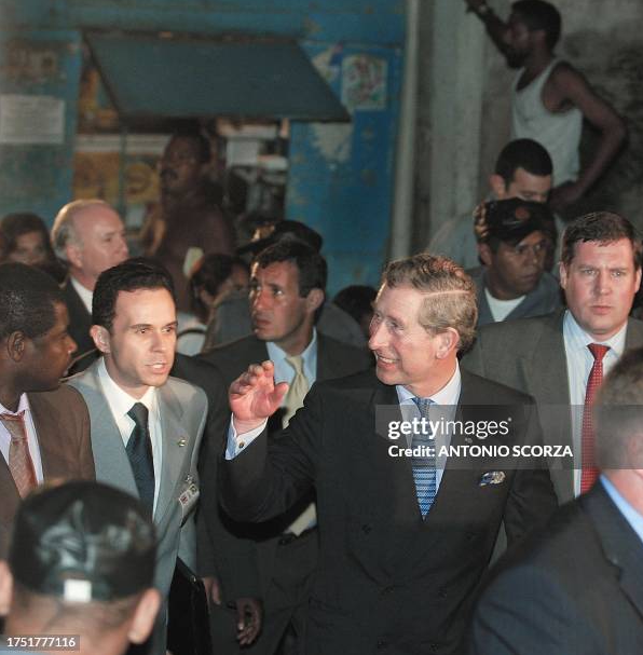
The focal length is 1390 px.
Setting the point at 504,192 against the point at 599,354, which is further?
the point at 504,192

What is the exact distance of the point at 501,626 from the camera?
2859 mm

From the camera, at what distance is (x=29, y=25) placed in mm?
9047

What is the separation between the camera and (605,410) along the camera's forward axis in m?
3.05

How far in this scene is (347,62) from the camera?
952 cm

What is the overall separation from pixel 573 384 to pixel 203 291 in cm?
293

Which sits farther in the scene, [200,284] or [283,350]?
[200,284]

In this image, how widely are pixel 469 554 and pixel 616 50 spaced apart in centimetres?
541

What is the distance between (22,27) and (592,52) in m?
3.67

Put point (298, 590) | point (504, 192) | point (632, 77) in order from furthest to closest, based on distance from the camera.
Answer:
point (632, 77)
point (504, 192)
point (298, 590)

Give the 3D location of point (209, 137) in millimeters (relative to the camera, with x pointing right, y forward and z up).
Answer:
(-745, 9297, 1267)

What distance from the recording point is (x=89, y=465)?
418 centimetres

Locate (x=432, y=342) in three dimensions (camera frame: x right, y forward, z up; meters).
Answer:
(0.34, 4.30, -0.05)

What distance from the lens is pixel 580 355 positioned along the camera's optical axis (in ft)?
16.0

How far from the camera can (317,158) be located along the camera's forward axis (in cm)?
959

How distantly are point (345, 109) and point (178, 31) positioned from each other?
1.24 m

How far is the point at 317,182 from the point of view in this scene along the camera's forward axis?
9.61 m

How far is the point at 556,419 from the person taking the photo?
15.7ft

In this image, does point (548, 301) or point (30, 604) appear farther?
point (548, 301)

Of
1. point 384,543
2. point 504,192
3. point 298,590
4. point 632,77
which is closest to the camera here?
point 384,543

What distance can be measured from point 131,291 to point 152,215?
470 centimetres

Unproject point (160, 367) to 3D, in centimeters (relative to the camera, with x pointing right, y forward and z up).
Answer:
(-52, 452, -13)

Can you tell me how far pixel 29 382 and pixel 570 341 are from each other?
1899mm
